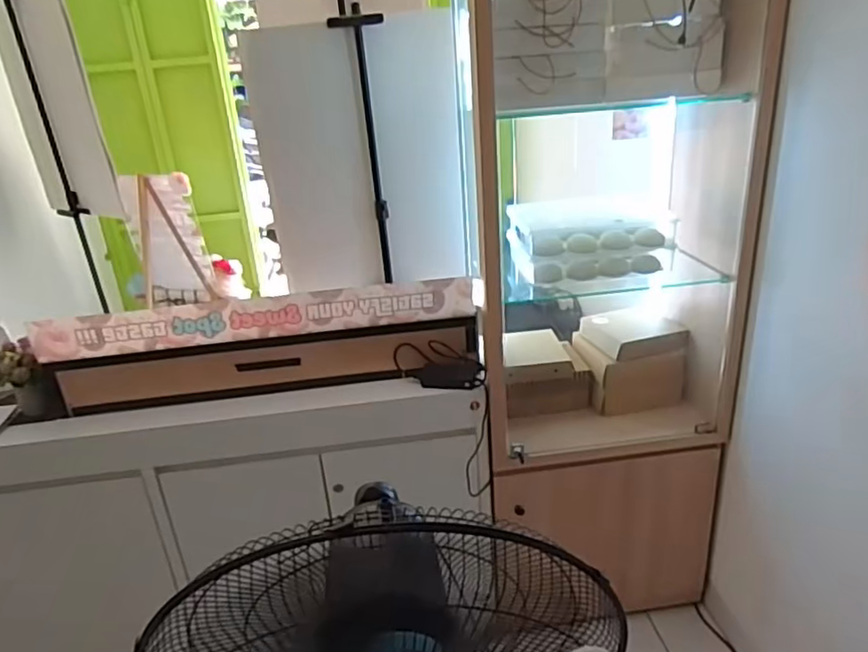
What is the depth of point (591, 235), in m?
1.505
